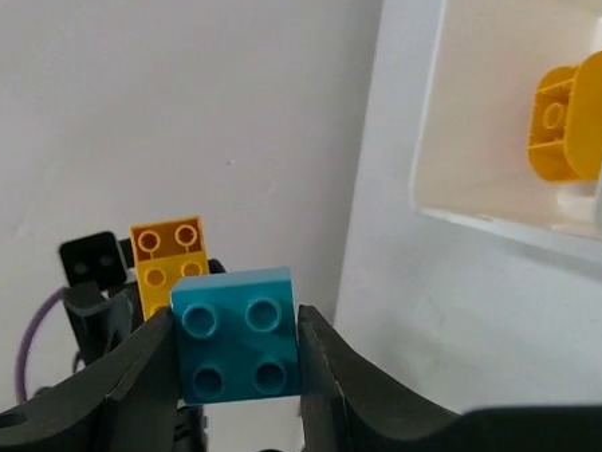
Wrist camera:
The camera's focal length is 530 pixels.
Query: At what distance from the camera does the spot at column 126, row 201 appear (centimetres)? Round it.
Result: 71 centimetres
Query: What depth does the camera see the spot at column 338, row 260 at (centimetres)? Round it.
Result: 80 centimetres
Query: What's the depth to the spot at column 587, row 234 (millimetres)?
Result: 205 millimetres
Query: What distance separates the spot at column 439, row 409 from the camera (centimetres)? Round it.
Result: 8 centimetres
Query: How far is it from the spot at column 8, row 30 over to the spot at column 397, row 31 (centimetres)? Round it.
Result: 49 centimetres
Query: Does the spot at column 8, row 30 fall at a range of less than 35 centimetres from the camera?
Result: no
